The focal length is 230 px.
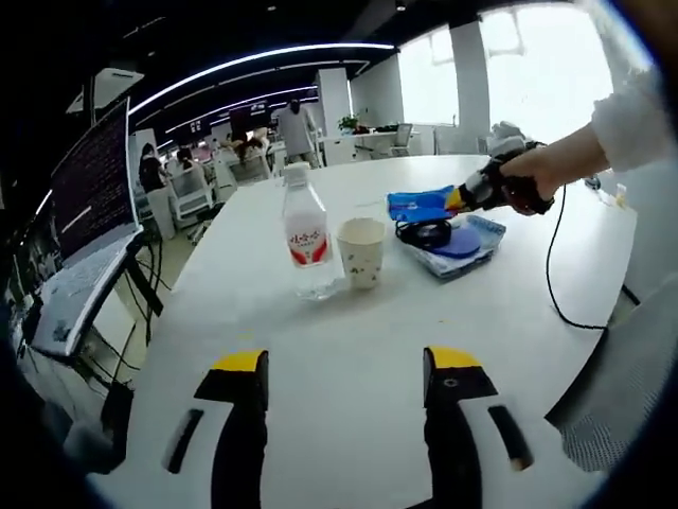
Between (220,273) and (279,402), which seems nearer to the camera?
(279,402)

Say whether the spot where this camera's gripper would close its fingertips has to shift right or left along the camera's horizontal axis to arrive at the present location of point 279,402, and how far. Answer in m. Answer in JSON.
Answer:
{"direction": "left", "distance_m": 0.066}

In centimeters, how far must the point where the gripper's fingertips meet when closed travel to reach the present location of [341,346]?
13.0

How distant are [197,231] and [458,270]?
3044 millimetres

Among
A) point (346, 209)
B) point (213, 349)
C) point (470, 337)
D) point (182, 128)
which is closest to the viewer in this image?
point (470, 337)

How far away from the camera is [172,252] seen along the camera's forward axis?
225.0 cm

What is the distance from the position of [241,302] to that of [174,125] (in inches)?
244.30

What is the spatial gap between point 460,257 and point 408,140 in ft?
10.38

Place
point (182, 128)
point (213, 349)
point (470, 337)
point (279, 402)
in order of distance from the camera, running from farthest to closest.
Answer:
1. point (182, 128)
2. point (213, 349)
3. point (470, 337)
4. point (279, 402)

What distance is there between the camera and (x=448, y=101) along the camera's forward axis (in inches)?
108.80

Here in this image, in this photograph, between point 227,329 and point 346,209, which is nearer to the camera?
point 227,329

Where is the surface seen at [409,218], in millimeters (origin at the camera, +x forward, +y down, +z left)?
(369, -58, -109)

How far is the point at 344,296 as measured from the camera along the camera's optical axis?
311 millimetres

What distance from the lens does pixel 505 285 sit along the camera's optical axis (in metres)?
0.28

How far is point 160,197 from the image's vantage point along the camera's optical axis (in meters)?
2.13

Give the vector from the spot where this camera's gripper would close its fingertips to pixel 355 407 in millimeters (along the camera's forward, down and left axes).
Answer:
(53, 97, -12)

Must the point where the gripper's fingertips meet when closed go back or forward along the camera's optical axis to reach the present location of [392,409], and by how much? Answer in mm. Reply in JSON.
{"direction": "forward", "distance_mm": 46}

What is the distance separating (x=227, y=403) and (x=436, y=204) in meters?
0.40

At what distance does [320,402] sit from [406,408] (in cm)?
8.4

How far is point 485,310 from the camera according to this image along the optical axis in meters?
0.25

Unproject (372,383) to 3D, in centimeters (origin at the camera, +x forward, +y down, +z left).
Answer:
(19.8, 13.2, -2.7)

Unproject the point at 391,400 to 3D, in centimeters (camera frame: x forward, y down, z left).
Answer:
(17.9, 14.2, -4.4)

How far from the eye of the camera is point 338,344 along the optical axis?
245 mm

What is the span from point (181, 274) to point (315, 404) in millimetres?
422

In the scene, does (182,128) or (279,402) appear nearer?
(279,402)

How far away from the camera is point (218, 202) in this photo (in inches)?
101.28

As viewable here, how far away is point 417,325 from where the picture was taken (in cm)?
25.3
